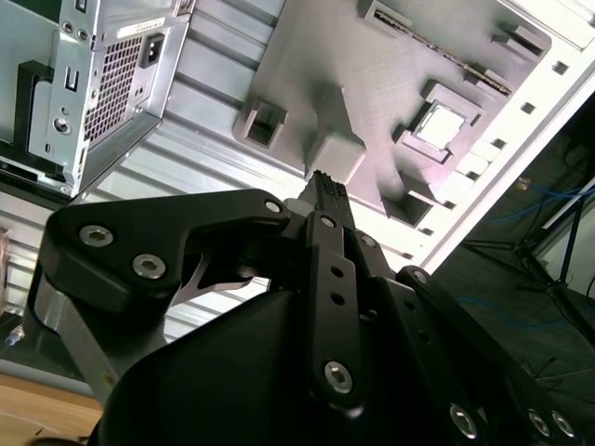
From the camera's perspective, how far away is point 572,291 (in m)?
1.420

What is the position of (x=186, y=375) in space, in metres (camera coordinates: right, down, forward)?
(-0.018, 0.026, 0.061)

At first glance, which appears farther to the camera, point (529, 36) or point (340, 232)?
point (529, 36)

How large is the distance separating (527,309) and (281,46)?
5.870ft

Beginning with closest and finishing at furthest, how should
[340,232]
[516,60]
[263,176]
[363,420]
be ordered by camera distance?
[363,420], [340,232], [516,60], [263,176]

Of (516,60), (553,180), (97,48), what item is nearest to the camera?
(97,48)

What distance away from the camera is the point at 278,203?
123 millimetres

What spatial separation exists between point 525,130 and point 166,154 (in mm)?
363

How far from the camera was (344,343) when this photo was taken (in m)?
0.075

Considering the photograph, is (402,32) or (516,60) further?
(516,60)

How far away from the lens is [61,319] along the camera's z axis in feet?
0.258

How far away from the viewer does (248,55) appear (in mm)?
330

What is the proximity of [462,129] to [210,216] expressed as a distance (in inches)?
12.67

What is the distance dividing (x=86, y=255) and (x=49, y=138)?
0.532ft

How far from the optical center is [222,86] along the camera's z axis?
0.345m

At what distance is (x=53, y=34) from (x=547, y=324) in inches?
82.01

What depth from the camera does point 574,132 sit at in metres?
1.198

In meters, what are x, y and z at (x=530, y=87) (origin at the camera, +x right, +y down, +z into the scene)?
(0.217, -0.122, 0.337)

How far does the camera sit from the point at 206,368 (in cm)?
6.4

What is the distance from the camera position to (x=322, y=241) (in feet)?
0.366

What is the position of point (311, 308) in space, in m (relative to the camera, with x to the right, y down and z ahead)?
(0.003, 0.019, 0.080)

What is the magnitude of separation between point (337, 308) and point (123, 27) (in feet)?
0.617

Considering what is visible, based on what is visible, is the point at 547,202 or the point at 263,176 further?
the point at 547,202
